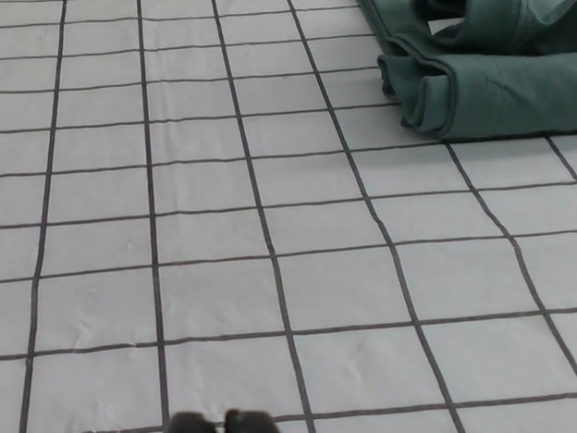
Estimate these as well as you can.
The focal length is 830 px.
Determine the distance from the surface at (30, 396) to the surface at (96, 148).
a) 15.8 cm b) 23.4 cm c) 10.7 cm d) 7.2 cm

a

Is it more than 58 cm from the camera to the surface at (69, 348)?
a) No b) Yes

a

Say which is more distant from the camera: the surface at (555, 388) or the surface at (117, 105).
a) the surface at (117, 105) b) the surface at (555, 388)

a

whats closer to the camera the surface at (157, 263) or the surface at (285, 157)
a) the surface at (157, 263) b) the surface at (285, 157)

a

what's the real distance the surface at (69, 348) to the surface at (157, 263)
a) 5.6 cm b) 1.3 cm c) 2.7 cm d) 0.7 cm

a

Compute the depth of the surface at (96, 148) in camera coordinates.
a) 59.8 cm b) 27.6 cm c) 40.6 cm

c

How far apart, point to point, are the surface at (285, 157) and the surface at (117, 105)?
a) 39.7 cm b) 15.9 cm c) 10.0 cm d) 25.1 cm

c

